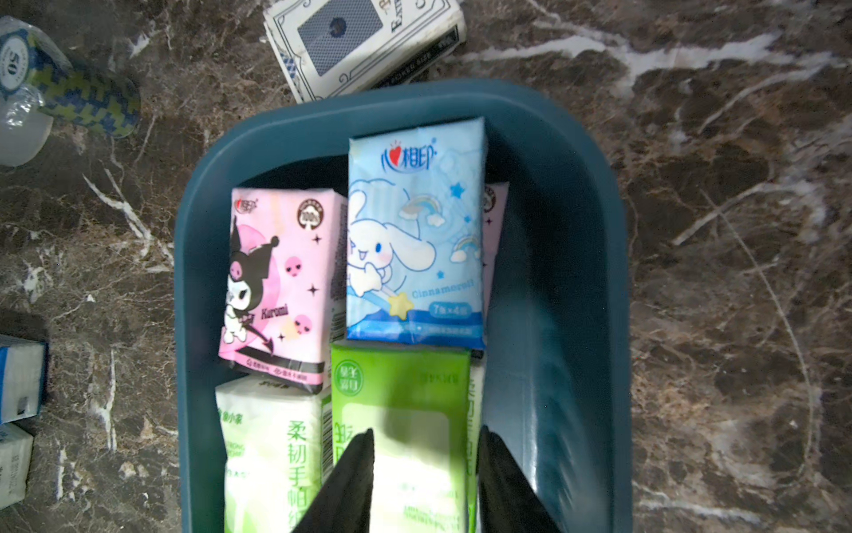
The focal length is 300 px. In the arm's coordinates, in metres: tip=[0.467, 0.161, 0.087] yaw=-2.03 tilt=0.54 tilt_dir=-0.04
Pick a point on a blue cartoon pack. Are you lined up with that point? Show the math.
Blue cartoon pack: at (415, 239)
Spot straight below the gripper: (429, 430)
Gap right in the image: about -0.005 m
Gap up in the image: about 0.062 m
Image right, in the arm's axes = (cos(yaw), sin(yaw)) = (cos(-2.03), sin(-2.03)) = (-0.443, -0.896)
Image up, in the arm's axes = (-sin(yaw), cos(yaw)) = (0.896, -0.443)
Move = gap right * image right + gap up * image up = -0.005 * (-0.443, -0.896) + 0.062 * (0.896, -0.443) = (0.058, -0.023) m
New position = tip + move = (0.467, 0.161) + (0.058, -0.023) = (0.525, 0.138) m
Length of the move = sqrt(0.058^2 + (-0.023)^2) = 0.062 m
Lined up (within 0.02 m)? 0.062 >= 0.02, so no
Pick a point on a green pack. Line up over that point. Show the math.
Green pack: at (400, 392)
Spot straight below the gripper: (429, 430)
Gap right in the image: about -0.010 m
Gap up in the image: about 0.012 m
Image right, in the arm's axes = (cos(yaw), sin(yaw)) = (cos(-2.03), sin(-2.03)) = (-0.443, -0.896)
Image up, in the arm's axes = (-sin(yaw), cos(yaw)) = (0.896, -0.443)
Move = gap right * image right + gap up * image up = -0.010 * (-0.443, -0.896) + 0.012 * (0.896, -0.443) = (0.015, 0.004) m
New position = tip + move = (0.467, 0.161) + (0.015, 0.004) = (0.482, 0.165) m
Length of the move = sqrt(0.015^2 + 0.004^2) = 0.016 m
Already lined up (within 0.02 m)? 0.016 < 0.02, so yes
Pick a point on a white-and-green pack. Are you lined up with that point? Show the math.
White-and-green pack: at (266, 443)
Spot straight below the gripper: (429, 430)
Gap right in the image: about -0.067 m
Gap up in the image: about -0.012 m
Image right, in the arm's axes = (cos(yaw), sin(yaw)) = (cos(-2.03), sin(-2.03)) = (-0.443, -0.896)
Image up, in the arm's axes = (-sin(yaw), cos(yaw)) = (0.896, -0.443)
Move = gap right * image right + gap up * image up = -0.067 * (-0.443, -0.896) + (-0.012) * (0.896, -0.443) = (0.019, 0.065) m
New position = tip + move = (0.467, 0.161) + (0.019, 0.065) = (0.486, 0.226) m
Length of the move = sqrt(0.019^2 + 0.065^2) = 0.068 m
Lined up (within 0.02 m)? 0.068 >= 0.02, so no
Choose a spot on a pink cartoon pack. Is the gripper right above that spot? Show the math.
Pink cartoon pack: at (281, 277)
Spot straight below the gripper: (429, 430)
Gap right in the image: about -0.059 m
Gap up in the image: about 0.050 m
Image right, in the arm's axes = (cos(yaw), sin(yaw)) = (cos(-2.03), sin(-2.03)) = (-0.443, -0.896)
Image up, in the arm's axes = (-sin(yaw), cos(yaw)) = (0.896, -0.443)
Move = gap right * image right + gap up * image up = -0.059 * (-0.443, -0.896) + 0.050 * (0.896, -0.443) = (0.071, 0.031) m
New position = tip + move = (0.467, 0.161) + (0.071, 0.031) = (0.538, 0.192) m
Length of the move = sqrt(0.071^2 + 0.031^2) = 0.077 m
Lined up (within 0.02 m)? 0.077 >= 0.02, so no
